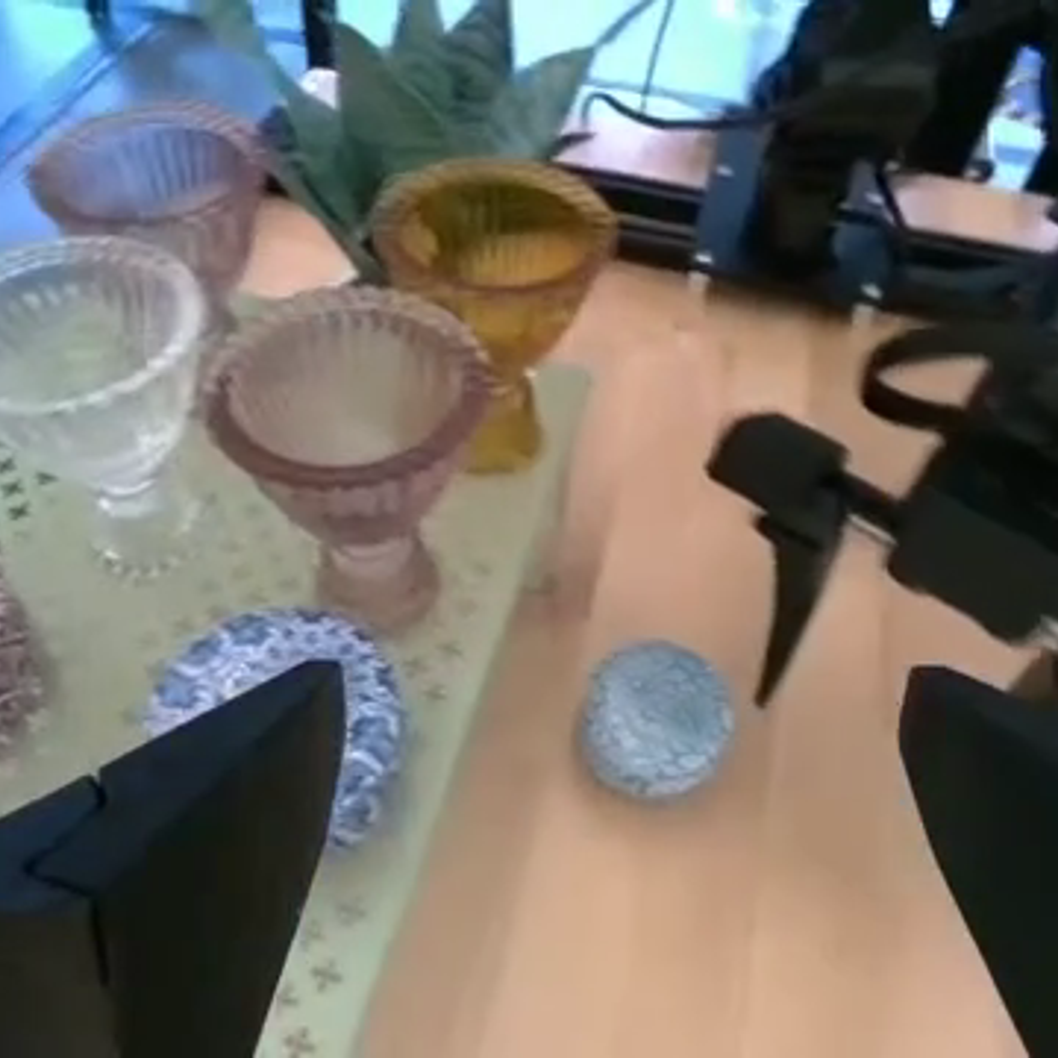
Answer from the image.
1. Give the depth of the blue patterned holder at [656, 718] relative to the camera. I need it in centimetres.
38.3 cm
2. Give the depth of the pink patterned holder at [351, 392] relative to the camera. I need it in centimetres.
24.0 cm
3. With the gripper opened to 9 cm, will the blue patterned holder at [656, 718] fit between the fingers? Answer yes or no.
Yes
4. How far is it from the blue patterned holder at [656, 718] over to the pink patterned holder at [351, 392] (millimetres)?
203 mm
